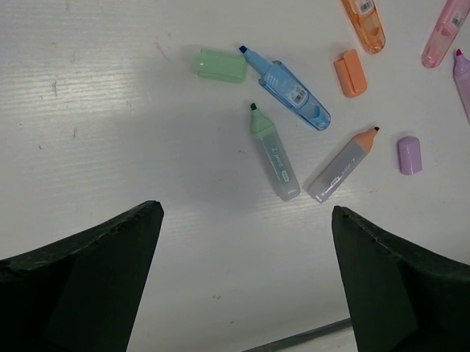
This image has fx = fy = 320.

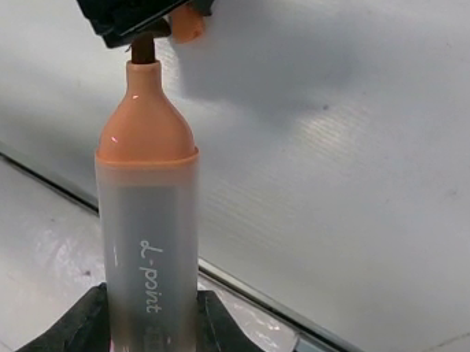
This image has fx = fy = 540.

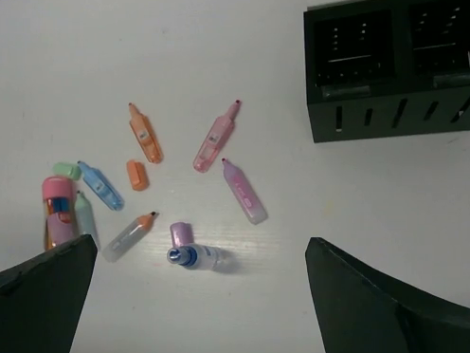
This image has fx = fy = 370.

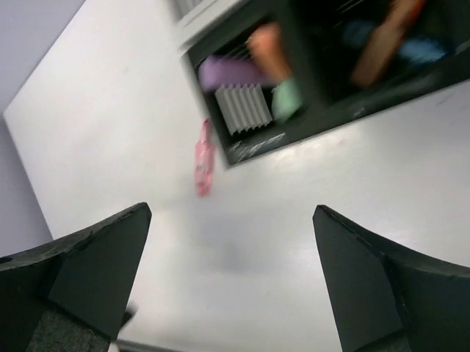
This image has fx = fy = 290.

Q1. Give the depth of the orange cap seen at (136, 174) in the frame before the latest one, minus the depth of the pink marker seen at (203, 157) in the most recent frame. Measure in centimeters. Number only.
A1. 14.0

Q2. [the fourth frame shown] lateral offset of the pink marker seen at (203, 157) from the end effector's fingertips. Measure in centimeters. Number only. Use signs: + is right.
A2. -5.0

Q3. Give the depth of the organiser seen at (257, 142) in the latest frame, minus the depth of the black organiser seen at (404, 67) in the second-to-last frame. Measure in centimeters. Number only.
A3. -12.9

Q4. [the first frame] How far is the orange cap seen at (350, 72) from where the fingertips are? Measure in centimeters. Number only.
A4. 21.5

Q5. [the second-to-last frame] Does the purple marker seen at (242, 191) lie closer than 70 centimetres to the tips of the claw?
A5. yes

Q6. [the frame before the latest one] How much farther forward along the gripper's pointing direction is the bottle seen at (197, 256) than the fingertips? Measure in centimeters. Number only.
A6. 14.3

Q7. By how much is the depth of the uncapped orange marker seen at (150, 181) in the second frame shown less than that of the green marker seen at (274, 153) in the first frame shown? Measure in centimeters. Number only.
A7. 18.4

